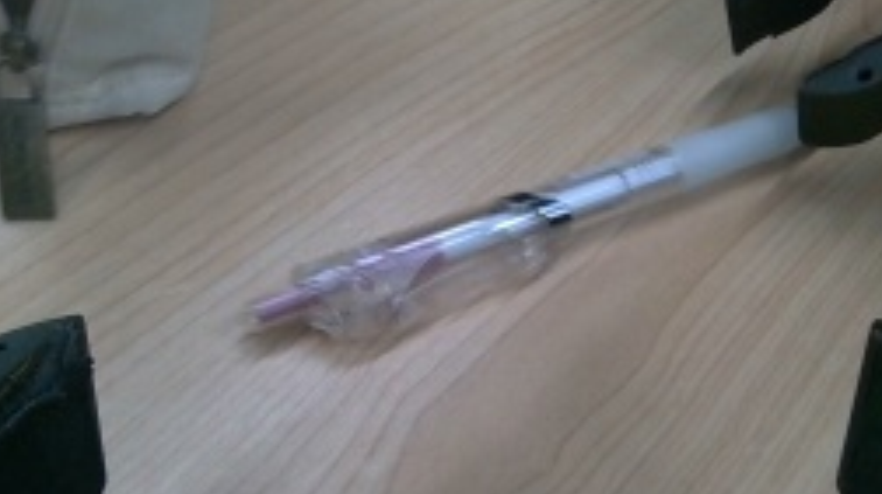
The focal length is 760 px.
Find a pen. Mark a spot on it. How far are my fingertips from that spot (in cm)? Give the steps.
Where the fingertips would meet: pixel (460, 346), depth ≈ 11.2 cm
Pen: pixel (383, 289), depth ≈ 14.5 cm
Ahead = object depth - fingertip depth = 14.5 - 11.2 = 3.3 cm
Right of the fingertips ≈ -1.2 cm
Down from the fingertips ≈ -1.0 cm
Distance = sqrt(ahead^2 + right^2 + down^2) = sqrt(3.3^2 + (-1.2)^2 + (-1.0)^2) = 3.7 cm
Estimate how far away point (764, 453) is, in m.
0.138
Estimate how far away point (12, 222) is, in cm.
14.2
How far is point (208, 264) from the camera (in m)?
0.143
